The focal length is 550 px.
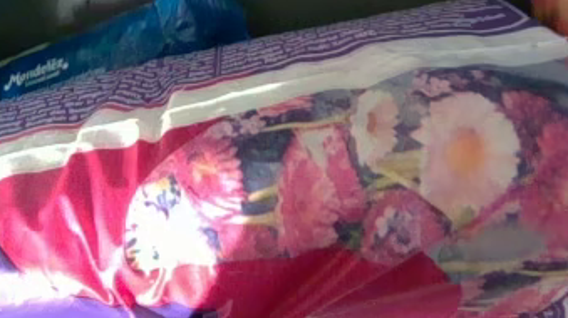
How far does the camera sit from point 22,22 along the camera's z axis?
0.448 feet

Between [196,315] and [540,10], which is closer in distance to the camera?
[196,315]

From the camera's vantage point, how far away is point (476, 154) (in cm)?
8.1

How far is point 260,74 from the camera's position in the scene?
0.297 feet

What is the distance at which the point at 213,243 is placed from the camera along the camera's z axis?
0.263 feet

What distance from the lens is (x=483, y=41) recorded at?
0.294 ft

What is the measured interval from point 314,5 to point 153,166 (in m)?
0.064

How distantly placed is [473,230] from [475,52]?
2.7 centimetres

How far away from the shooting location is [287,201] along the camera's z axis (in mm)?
80

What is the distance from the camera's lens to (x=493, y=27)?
93 millimetres

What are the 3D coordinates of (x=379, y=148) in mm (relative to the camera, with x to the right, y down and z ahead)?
(13, -2, 81)

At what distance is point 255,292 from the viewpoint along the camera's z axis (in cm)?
8.1

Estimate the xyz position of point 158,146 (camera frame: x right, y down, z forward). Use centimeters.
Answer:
(-2.0, -0.2, 8.4)

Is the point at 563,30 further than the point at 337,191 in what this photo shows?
Yes

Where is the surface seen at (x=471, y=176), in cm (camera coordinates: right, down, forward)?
(2.6, 0.2, 8.1)

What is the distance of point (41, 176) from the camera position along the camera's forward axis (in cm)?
8.7

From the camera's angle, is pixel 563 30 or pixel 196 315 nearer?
pixel 196 315

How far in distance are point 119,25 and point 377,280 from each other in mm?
80

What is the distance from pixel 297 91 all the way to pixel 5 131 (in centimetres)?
5.4

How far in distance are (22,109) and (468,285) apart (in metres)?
0.084
